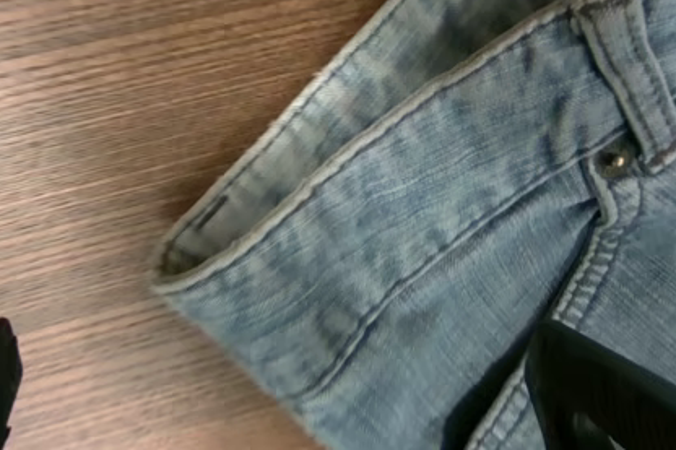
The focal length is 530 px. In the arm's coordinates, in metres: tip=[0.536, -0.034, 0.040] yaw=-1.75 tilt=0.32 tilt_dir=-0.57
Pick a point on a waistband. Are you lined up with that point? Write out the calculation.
Waistband: pixel (418, 132)
Spot straight below the gripper: (255, 273)
Gap right in the image ≈ 0.041 m
Gap up in the image ≈ 0.035 m
Image right, in the arm's axes = (cos(yaw), sin(yaw)) = (cos(-1.75), sin(-1.75)) = (-0.178, -0.984)
Image up, in the arm's axes = (-sin(yaw), cos(yaw)) = (0.984, -0.178)
Move = gap right × image right + gap up × image up = 0.041 × (-0.178, -0.984) + 0.035 × (0.984, -0.178) = (0.027, -0.047) m
Target = tip + move = (0.536, -0.034) + (0.027, -0.047) = (0.563, -0.081) m
Distance to move = √(0.027² + (-0.047)²) = 0.054 m
Lined up (within 0.02 m)? 0.054 ≥ 0.02, so no
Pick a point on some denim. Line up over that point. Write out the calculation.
Denim: pixel (524, 168)
Spot straight below the gripper: (255, 273)
Gap right in the image ≈ 0.074 m
Gap up in the image ≈ 0.024 m
Image right, in the arm's axes = (cos(yaw), sin(yaw)) = (cos(-1.75), sin(-1.75)) = (-0.178, -0.984)
Image up, in the arm's axes = (-sin(yaw), cos(yaw)) = (0.984, -0.178)
Move = gap right × image right + gap up × image up = 0.074 × (-0.178, -0.984) + 0.024 × (0.984, -0.178) = (0.010, -0.077) m
Target = tip + move = (0.536, -0.034) + (0.010, -0.077) = (0.546, -0.111) m
Distance to move = √(0.010² + (-0.077)²) = 0.078 m
Lined up before the move (within 0.02 m)? 0.078 ≥ 0.02, so no
